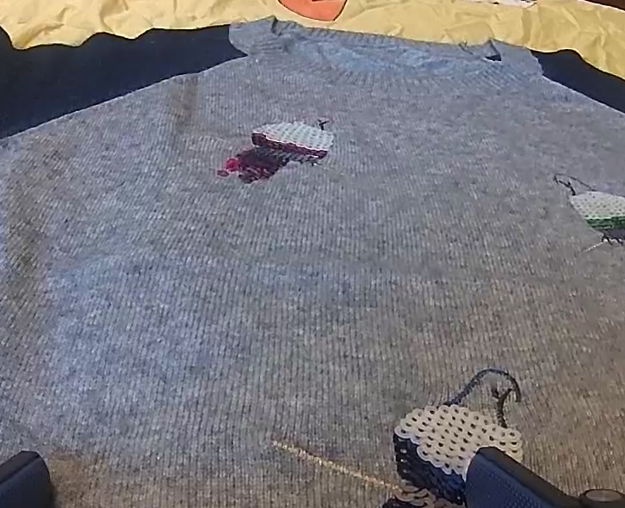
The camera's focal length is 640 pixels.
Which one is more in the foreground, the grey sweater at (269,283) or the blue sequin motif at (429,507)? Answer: It's the blue sequin motif.
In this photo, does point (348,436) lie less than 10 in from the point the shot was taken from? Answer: Yes
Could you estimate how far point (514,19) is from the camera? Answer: Approximately 480 mm.
